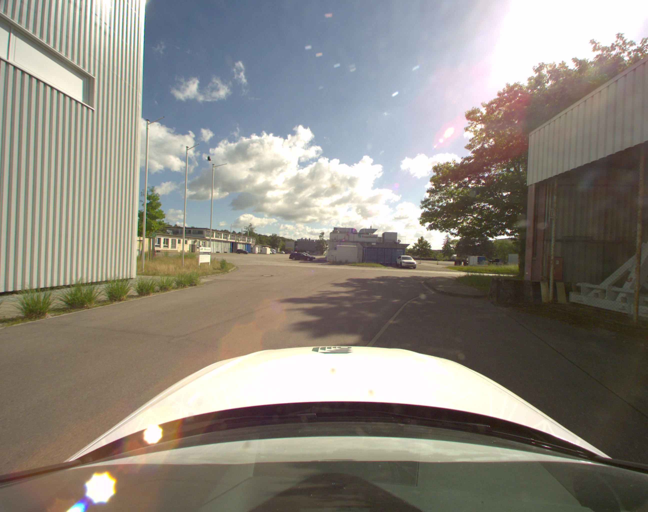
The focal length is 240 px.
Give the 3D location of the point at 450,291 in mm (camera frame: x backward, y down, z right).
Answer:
(-9333, 1393, 4706)

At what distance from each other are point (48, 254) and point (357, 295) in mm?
9115

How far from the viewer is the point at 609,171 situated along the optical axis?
7.99m

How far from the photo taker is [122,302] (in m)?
6.17

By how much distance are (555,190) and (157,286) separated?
13268mm

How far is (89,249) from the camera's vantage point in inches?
308

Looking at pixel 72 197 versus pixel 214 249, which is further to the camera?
pixel 214 249

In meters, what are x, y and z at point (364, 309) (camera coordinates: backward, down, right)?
(-6.63, 1.49, 0.98)

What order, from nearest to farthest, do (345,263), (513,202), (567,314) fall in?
1. (567,314)
2. (513,202)
3. (345,263)

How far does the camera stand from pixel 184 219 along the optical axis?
1652cm

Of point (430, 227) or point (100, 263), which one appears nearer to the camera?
point (100, 263)

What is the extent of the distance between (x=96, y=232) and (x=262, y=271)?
9.55 m

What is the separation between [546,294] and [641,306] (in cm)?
201

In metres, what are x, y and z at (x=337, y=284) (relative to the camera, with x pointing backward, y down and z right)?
(-11.26, 1.35, 0.42)

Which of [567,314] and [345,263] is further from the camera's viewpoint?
[345,263]

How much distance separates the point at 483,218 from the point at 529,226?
8.87 meters

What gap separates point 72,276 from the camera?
7.32m

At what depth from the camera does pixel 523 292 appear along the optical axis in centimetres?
767

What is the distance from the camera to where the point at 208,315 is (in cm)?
547

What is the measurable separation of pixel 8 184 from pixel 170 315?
5250mm

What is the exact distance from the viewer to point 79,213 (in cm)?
746

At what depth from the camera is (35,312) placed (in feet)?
15.0

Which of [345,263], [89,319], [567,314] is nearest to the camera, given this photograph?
[89,319]
